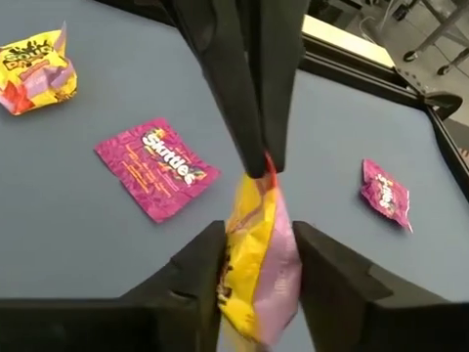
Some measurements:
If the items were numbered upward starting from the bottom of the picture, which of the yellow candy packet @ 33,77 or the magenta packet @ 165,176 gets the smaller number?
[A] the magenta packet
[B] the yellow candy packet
A
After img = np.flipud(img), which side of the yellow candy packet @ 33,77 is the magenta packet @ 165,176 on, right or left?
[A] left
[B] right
B
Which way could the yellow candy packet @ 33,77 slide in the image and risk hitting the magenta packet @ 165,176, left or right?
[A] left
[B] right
B
